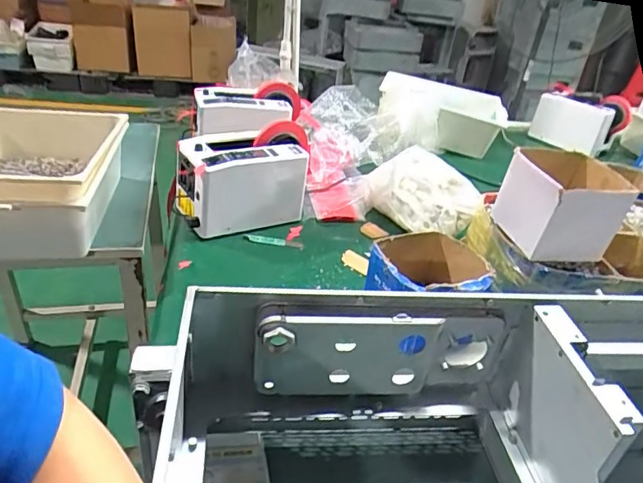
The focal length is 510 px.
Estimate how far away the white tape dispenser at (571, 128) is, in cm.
156.2
